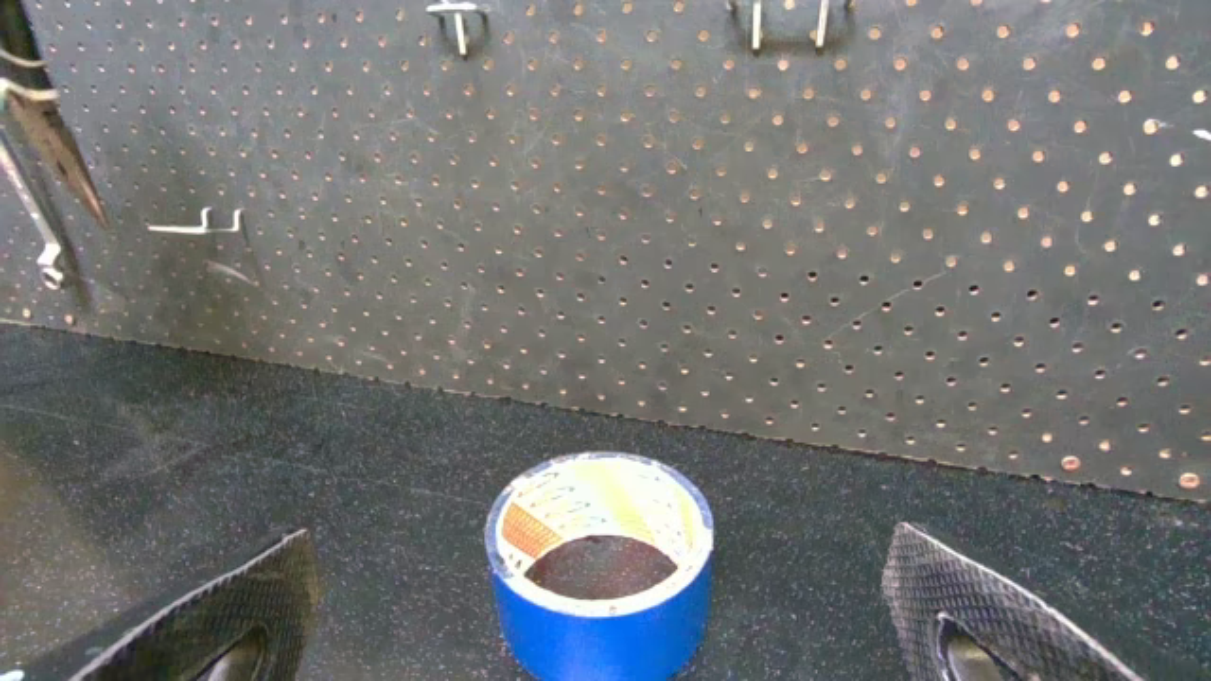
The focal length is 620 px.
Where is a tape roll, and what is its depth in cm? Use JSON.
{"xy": [598, 494], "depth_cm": 29.4}
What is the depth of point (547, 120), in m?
0.339
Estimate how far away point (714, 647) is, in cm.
26.0
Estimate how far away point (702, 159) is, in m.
0.323
